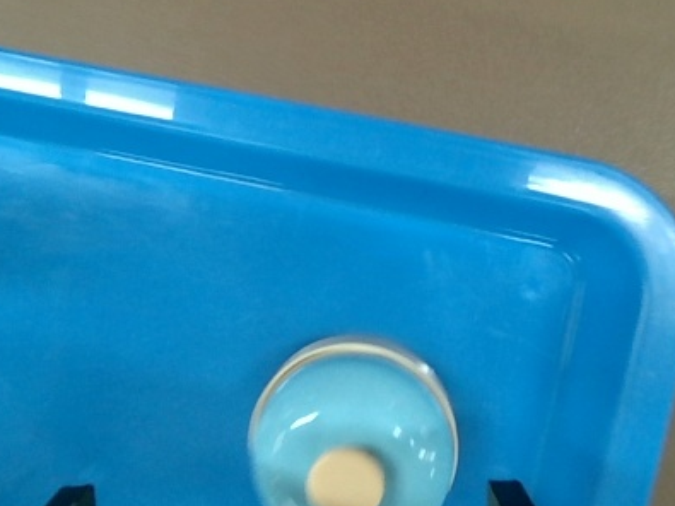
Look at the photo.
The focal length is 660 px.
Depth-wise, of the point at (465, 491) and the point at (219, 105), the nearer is the point at (219, 105).
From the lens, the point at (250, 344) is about 8.5 in away.
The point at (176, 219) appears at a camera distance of 8.5 in.
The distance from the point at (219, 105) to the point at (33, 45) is 3.4 in.
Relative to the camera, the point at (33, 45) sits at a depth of 8.7 in.
